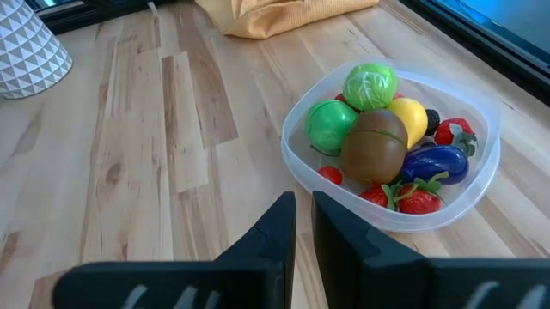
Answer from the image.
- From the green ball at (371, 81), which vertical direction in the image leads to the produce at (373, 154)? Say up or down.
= down
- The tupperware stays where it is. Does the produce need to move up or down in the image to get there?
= up
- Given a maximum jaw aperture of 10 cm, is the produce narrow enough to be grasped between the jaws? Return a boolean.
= true
